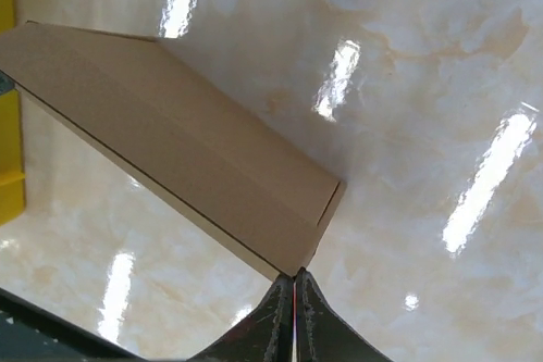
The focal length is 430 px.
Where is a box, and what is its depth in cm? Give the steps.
Location: (202, 152)
Opposite edges: (34, 23), (318, 239)
Span in pixels = sqrt((318 - 34)**2 + (239 - 23)**2) = 357 px
True span ~ 12.8 cm
Depth = focal length * true span / span in pixels = 430 * 12.8 / 357 = 15.4 cm
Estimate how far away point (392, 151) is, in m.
0.219
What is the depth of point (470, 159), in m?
0.212
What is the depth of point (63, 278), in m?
0.298
